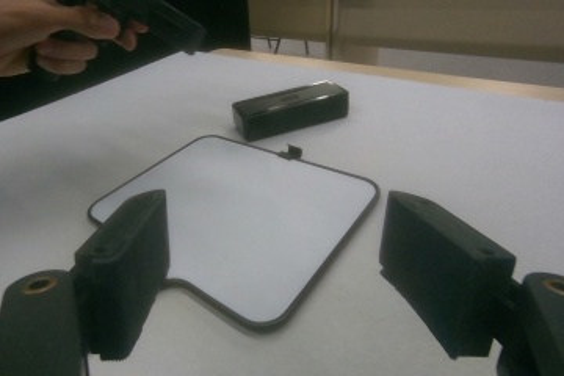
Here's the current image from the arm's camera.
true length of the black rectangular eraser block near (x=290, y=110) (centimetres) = 12.9
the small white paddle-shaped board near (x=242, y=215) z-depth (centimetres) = 26.7
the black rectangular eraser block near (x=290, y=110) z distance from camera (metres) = 0.365
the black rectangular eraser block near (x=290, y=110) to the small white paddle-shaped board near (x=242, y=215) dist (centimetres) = 15.2
